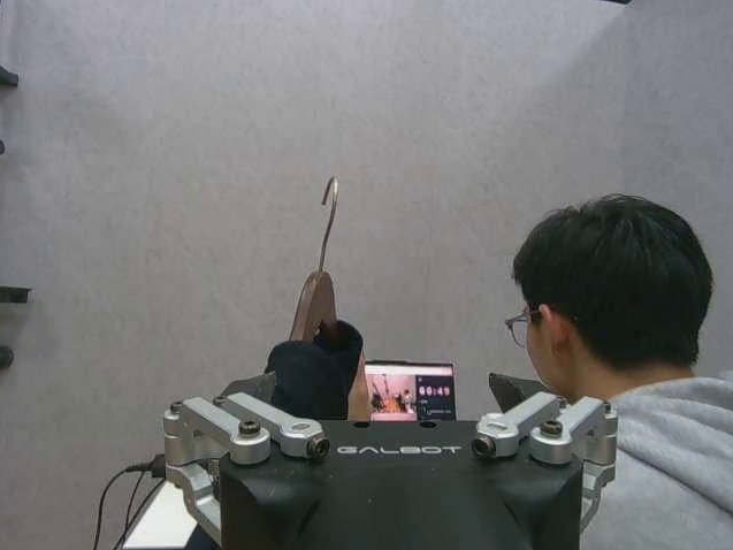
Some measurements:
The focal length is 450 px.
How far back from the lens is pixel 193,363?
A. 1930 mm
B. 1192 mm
B
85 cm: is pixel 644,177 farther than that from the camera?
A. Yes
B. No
A
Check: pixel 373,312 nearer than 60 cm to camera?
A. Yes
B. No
B
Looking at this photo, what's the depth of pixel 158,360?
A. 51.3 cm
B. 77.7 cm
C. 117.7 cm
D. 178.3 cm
C
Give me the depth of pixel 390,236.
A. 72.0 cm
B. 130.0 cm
B
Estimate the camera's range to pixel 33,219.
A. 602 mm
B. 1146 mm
B
